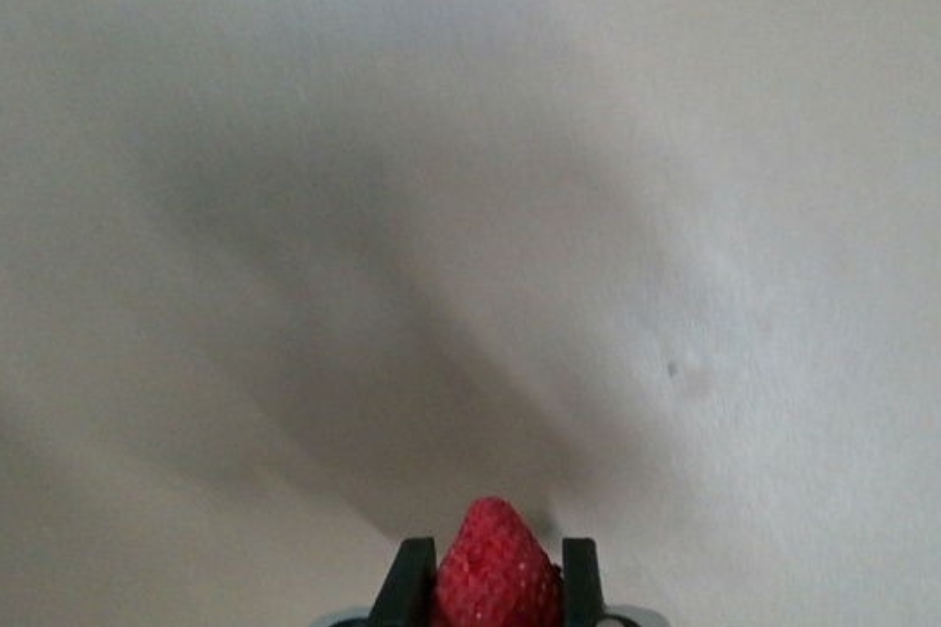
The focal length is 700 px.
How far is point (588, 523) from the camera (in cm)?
17.8
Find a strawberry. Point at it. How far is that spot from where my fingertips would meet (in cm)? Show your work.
Where the fingertips would meet: pixel (499, 582), depth ≈ 16.4 cm
Strawberry: pixel (496, 591), depth ≈ 13.6 cm
Forward = object depth − fingertip depth = 13.6 − 16.4 = -2.8 cm
Right of the fingertips ≈ 0.1 cm
Down from the fingertips ≈ -0.8 cm
Total distance = √(forward² + right² + down²) = √((-2.8)² + 0.1² + (-0.8)²) = 2.9 cm
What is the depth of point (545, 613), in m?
0.136
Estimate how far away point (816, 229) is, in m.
0.165
